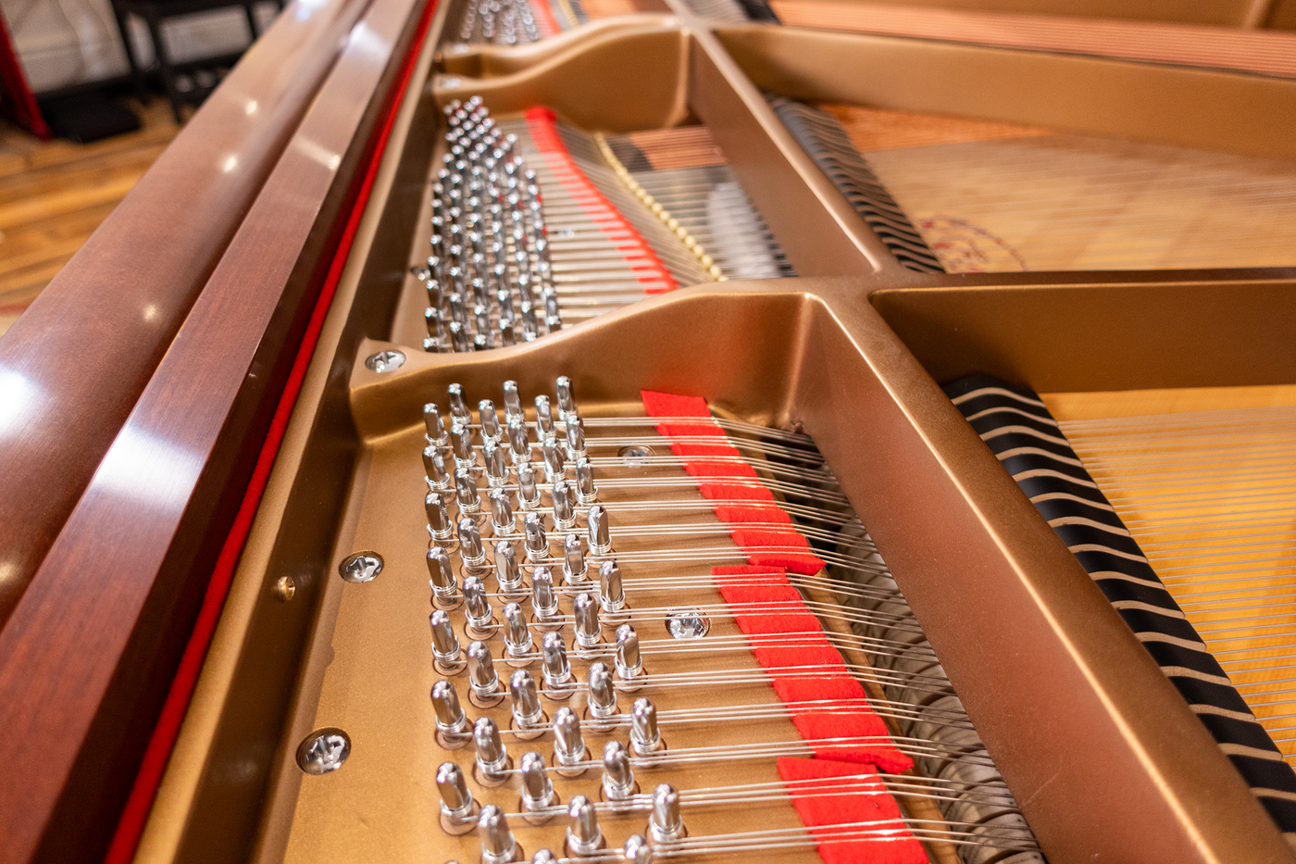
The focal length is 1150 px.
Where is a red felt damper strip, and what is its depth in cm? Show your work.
Location: (596, 203)
Edges: (527, 112), (666, 291)
Apparent size = sqrt((666 - 527)^2 + (291 - 112)^2) = 227 px
True size: about 14.5 cm
Distance = focal length * true size / apparent size = 1150 * 14.5 / 227 = 73.5 cm
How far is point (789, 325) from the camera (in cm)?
53.8
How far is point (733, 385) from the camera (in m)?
0.56
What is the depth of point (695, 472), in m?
0.53
